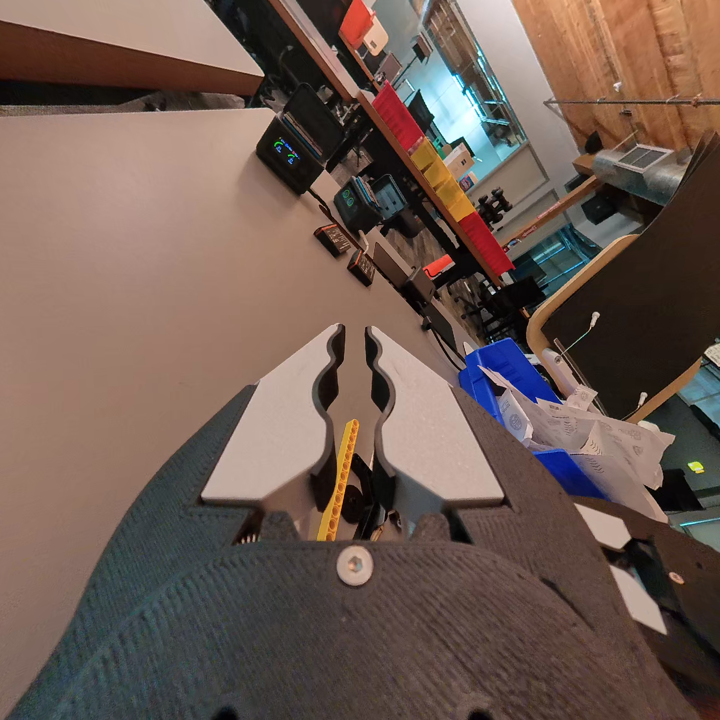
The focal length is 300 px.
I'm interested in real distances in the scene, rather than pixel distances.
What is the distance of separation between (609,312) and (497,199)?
5.918ft

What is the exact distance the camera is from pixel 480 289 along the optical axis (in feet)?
14.195

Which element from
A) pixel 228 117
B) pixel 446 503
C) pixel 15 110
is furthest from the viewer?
pixel 228 117

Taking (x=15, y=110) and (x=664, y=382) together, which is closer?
(x=15, y=110)

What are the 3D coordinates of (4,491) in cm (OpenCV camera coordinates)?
(-11.9, 4.4, 10.1)

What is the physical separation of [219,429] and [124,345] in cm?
11.1

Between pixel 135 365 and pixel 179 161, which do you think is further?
pixel 179 161

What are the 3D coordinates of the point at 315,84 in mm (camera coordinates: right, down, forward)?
(-201, -1238, 1358)

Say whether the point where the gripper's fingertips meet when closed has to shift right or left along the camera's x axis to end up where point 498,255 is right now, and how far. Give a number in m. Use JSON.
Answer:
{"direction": "right", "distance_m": 0.791}

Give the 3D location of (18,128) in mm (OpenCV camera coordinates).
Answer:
(-189, -128, 167)

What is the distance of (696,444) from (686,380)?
6.444 meters

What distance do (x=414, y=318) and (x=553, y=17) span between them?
7.019 m

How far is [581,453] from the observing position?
35.3 cm

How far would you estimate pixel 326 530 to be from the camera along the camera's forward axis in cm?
17.5

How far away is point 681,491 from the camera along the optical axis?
202.7cm

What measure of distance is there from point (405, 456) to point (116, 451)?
128mm

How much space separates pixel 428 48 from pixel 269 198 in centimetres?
431.3

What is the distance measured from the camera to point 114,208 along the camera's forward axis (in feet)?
0.615

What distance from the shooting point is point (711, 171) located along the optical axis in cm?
47.4

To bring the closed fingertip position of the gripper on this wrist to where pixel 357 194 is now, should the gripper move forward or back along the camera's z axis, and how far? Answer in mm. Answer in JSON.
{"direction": "forward", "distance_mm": 320}

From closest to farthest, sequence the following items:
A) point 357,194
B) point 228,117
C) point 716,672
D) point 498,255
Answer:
point 716,672 → point 228,117 → point 357,194 → point 498,255

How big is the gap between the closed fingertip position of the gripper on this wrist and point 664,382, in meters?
0.690

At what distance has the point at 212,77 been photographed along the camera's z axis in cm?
35.4

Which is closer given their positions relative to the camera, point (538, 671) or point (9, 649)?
point (538, 671)

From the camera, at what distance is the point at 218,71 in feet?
1.175

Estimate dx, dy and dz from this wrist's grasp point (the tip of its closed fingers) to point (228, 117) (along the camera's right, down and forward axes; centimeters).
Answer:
(-16.0, -28.1, 21.6)

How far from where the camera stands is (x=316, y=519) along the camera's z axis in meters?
0.183
